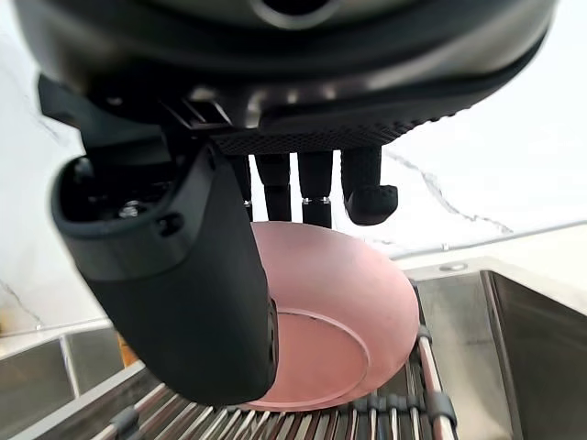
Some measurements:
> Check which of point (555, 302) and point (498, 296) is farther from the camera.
point (498, 296)
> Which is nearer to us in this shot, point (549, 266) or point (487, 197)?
point (549, 266)
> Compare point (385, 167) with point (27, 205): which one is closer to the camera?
point (385, 167)
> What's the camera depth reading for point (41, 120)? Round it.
roughly 63 centimetres
